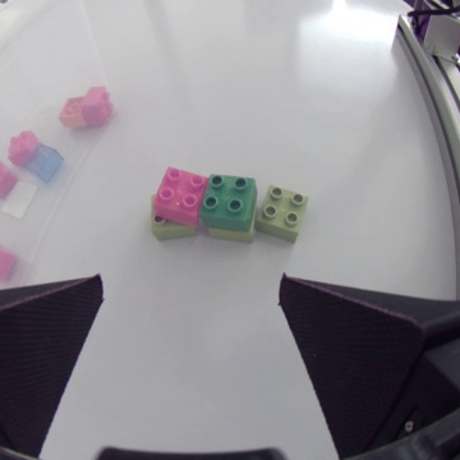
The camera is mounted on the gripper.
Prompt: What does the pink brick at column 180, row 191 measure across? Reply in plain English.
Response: The pink brick at column 180, row 191 is roughly 30 millimetres across.

